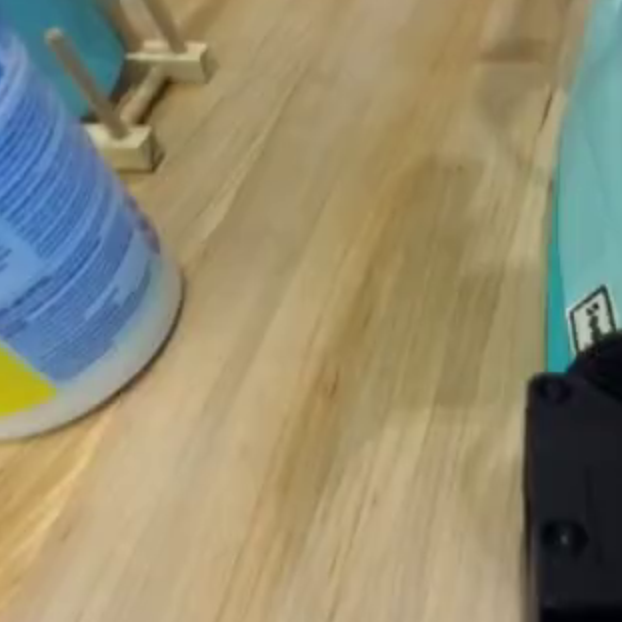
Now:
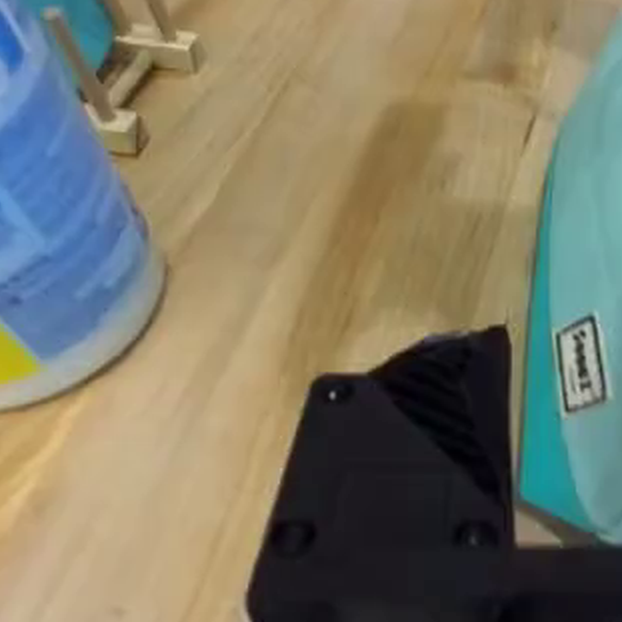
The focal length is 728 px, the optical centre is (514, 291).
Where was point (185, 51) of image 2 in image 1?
[195, 61]
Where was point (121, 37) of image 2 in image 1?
[131, 54]
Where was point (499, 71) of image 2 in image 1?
[512, 49]
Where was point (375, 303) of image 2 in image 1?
[394, 300]
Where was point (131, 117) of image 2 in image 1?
[145, 132]
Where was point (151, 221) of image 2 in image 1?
[164, 234]
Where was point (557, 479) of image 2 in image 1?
hidden
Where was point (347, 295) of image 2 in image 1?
[365, 294]
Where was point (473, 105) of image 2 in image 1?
[487, 87]
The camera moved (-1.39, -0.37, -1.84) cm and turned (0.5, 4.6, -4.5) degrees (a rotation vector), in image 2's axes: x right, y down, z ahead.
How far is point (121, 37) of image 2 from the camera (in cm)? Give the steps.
Same point in image 1: (131, 54)
Lens distortion: small
Without the rotation = (131, 54) rotated by (-0.5, -4.6, 4.5) degrees = (75, 17)
Shift in x = 75 - 121 = -46 px
Pixels from centre = 75 - 514 = -439 px
Depth = (focal length * move right - pixels from centre * move ahead) / shift = (728 * (-1.39) - (-439) * (-1.84)) / (-46) = (-1011.92 - 807.76) / (-46) = -1819.68 / (-46) = 39.6 cm
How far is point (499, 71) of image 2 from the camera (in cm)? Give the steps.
Same point in image 1: (512, 49)
Lens distortion: small
Without the rotation = (512, 49) rotated by (-0.5, -4.6, 4.5) degrees = (472, 54)
Shift in x = 472 - 499 = -27 px
Pixels from centre = 472 - 514 = -42 px
Depth = (focal length * move right - pixels from centre * move ahead) / shift = (728 * (-1.39) - (-42) * (-1.84)) / (-27) = (-1011.92 - 77.28) / (-27) = -1089.2 / (-27) = 40.3 cm
